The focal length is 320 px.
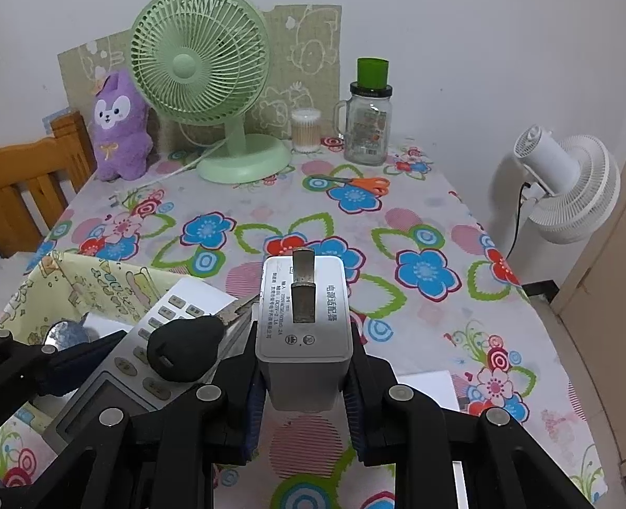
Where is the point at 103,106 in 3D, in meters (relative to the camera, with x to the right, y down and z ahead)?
(-0.394, -0.280, 0.463)

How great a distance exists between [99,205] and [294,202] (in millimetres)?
348

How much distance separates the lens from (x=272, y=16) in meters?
0.47

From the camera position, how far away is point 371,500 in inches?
7.32

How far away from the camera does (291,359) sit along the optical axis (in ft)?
0.26

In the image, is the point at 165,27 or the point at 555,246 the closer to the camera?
the point at 165,27

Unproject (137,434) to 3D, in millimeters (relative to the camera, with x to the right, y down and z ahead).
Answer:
(-44, 45, 63)

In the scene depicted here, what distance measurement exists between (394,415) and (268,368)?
1.41 inches

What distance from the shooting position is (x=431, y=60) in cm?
54.2

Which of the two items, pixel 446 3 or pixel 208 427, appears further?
pixel 446 3

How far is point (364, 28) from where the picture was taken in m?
0.50

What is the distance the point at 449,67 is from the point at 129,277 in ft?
2.25

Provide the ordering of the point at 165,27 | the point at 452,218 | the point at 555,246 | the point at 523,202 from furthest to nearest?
the point at 555,246
the point at 523,202
the point at 452,218
the point at 165,27

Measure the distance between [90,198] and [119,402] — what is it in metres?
0.54

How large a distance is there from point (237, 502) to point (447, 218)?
1.404ft

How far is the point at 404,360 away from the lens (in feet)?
0.91

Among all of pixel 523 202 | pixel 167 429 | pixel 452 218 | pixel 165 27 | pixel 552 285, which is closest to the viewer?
pixel 167 429

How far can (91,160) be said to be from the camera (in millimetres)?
569

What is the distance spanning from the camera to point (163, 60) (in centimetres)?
33.1

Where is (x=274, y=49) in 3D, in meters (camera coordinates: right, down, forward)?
(-0.070, -0.386, 0.513)

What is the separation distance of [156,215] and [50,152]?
398mm

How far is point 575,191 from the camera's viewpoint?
52.1 centimetres
